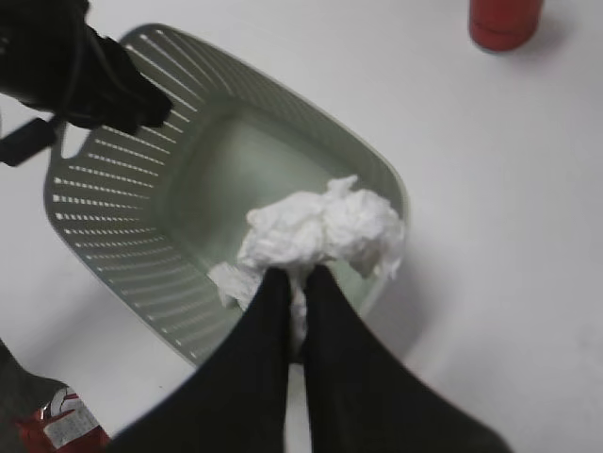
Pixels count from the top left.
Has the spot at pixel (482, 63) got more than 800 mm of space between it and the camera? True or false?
false
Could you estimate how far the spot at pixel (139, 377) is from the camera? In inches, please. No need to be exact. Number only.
15
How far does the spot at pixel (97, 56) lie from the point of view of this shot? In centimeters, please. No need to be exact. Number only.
25
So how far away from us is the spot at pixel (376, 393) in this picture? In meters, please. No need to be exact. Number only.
0.07
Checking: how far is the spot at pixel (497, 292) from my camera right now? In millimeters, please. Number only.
317
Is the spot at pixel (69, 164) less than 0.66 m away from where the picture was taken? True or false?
true
